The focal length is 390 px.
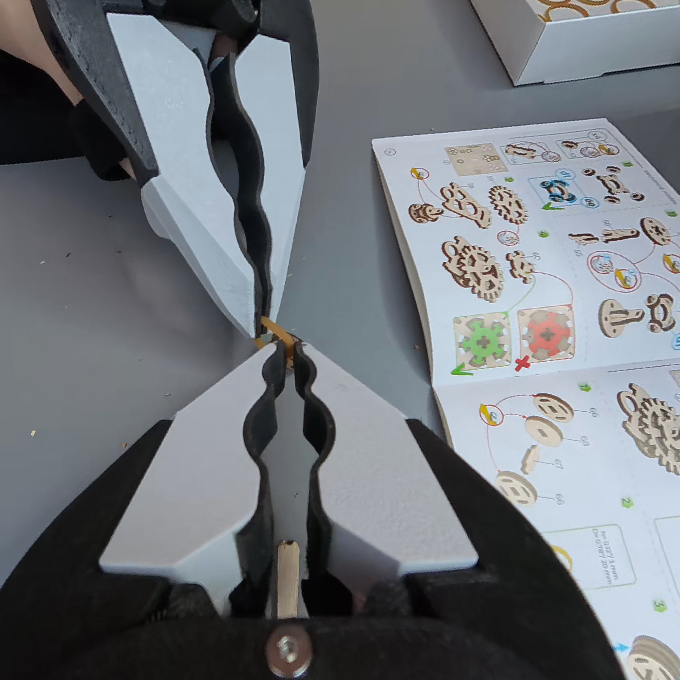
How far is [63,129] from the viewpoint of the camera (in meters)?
0.21

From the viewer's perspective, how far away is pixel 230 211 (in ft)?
0.44

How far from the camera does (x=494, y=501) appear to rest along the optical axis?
0.250 feet

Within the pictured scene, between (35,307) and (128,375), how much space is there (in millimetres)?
62

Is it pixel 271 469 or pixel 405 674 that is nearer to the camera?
pixel 405 674

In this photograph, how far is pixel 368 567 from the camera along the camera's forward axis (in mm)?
64

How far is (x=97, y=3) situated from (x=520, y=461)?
0.680 feet

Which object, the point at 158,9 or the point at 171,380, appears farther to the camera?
the point at 171,380

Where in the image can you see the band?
(276,328)

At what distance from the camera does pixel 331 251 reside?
209 millimetres

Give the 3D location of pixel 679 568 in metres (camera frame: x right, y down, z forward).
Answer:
(0.129, 0.090, 0.159)

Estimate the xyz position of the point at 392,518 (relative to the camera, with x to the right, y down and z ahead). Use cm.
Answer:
(0.9, 3.3, 7.0)

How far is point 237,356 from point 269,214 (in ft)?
0.22

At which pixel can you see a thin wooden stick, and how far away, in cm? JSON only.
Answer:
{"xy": [287, 578], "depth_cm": 13.9}

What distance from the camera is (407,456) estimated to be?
0.278 feet

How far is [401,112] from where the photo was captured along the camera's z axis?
0.26m

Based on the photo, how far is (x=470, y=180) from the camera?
22.8cm

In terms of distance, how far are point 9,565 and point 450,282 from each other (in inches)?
8.63
